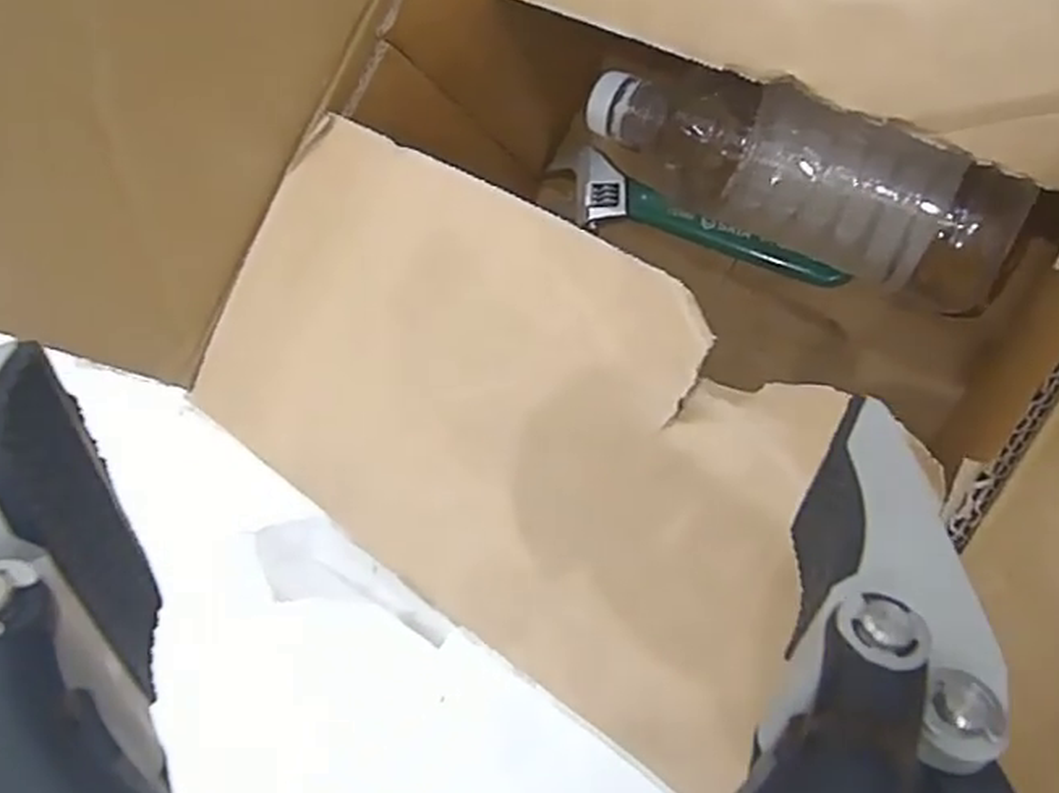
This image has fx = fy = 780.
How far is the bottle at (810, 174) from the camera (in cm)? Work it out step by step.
Real size ≈ 17.6 cm
Edge pixels: (595, 87), (1018, 259)
Apparent size = √((1018 - 595)² + (259 - 87)²) = 457 px
Distance = focal length · real size / apparent size = 780 · 17.6 / 457 = 30.0 cm
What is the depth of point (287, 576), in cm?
46.4
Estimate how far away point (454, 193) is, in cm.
25.3
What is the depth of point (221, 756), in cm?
47.1
